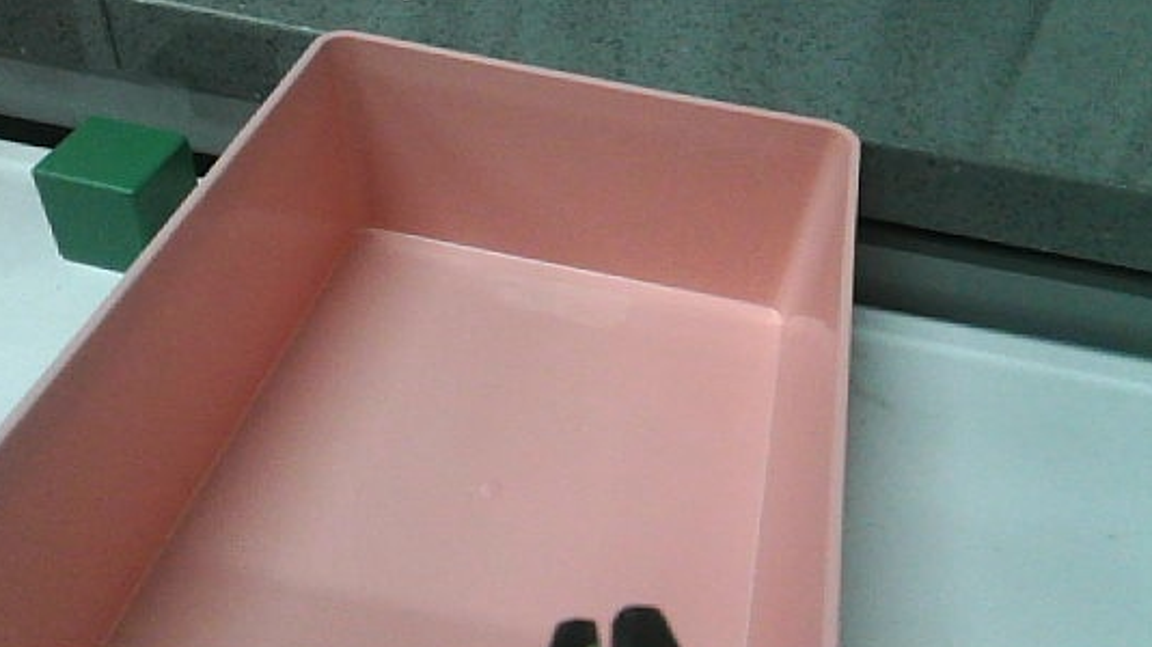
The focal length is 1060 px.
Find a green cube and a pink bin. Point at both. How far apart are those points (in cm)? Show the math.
Green cube: pixel (117, 177), depth: about 47.0 cm
Pink bin: pixel (471, 367), depth: about 47.7 cm
Gap in the image plane: about 17.5 cm
Depth gap = 47.7 - 47.0 = 0.7 cm
Total distance = sqrt(gap in the image plane^2 + depth gap^2) = sqrt(17.5^2 + 0.7^2) = 17.5 cm
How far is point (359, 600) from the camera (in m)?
0.387
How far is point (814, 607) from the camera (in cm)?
30.4
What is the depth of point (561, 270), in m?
0.532
